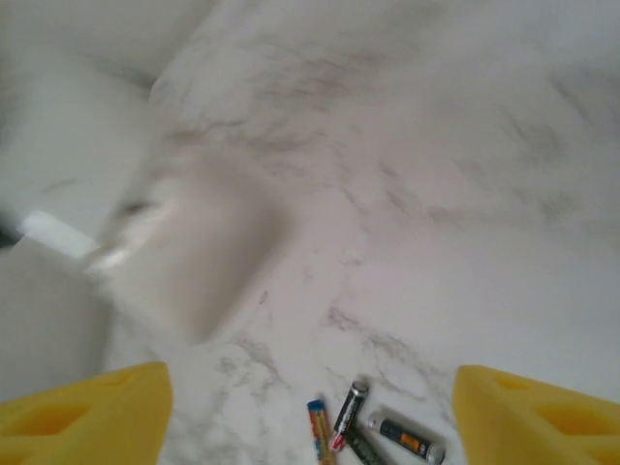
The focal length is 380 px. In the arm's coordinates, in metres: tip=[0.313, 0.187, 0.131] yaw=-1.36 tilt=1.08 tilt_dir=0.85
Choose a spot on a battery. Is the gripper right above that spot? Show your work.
Battery: pixel (410, 440)
Going straight down, the gripper lands at: (514, 380)
Offset right in the picture ≈ -0.051 m
Offset up in the picture ≈ -0.028 m
Picture right, in the arm's axes = (cos(yaw), sin(yaw)) = (cos(-1.36), sin(-1.36)) = (0.209, -0.978)
Picture up, in the arm's axes = (-sin(yaw), cos(yaw)) = (0.978, 0.209)
Move = offset right × picture right + offset up × picture up = -0.051 × (0.209, -0.978) + (-0.028) × (0.978, 0.209) = (-0.038, 0.044) m
New position = tip + move = (0.313, 0.187) + (-0.038, 0.044) = (0.275, 0.231) m
Length of the move = √((-0.038)² + 0.044²) = 0.058 m
Lined up (within 0.02 m)? 0.058 ≥ 0.02, so no
